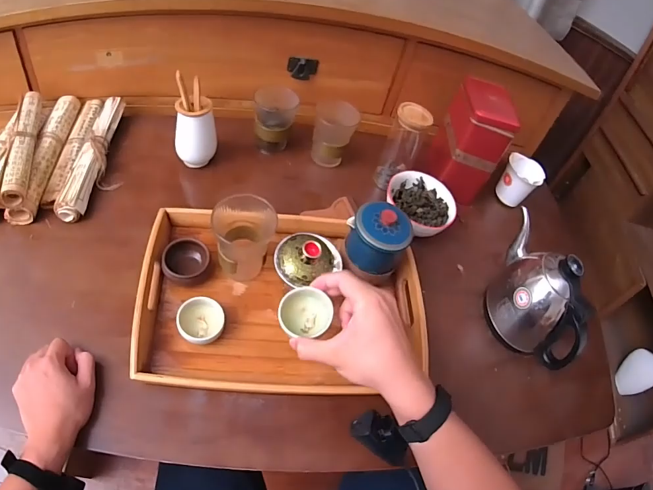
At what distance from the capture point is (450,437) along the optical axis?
35.3cm

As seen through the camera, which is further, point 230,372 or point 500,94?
point 500,94

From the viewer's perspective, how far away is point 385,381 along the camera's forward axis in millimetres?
362

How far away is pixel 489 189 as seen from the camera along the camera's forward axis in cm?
76.1

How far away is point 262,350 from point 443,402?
8.95 inches

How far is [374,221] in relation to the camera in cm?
49.0

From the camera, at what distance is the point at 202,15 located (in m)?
0.557

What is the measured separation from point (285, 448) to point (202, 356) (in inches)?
5.87

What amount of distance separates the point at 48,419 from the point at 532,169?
85.4cm

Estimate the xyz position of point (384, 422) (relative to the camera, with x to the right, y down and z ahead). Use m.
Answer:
(0.063, 0.175, 0.380)

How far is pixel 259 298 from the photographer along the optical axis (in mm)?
519

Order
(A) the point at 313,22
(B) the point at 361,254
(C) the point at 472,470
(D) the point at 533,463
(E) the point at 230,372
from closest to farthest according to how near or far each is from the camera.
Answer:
(C) the point at 472,470 → (E) the point at 230,372 → (B) the point at 361,254 → (A) the point at 313,22 → (D) the point at 533,463

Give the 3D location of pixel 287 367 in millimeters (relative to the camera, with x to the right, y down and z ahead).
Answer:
(-45, 147, 476)

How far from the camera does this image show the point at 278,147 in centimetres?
70.3

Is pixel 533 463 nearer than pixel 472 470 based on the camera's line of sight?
No

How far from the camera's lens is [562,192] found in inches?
63.95

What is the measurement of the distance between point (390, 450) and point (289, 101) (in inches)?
20.60

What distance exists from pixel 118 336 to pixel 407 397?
13.48 inches

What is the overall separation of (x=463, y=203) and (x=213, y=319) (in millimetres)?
490

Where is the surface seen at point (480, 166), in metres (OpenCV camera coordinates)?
(0.265, -0.135, 0.656)

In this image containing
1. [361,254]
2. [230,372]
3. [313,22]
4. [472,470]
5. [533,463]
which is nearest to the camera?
[472,470]

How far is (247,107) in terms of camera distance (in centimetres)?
75.2

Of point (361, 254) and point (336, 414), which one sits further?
point (361, 254)
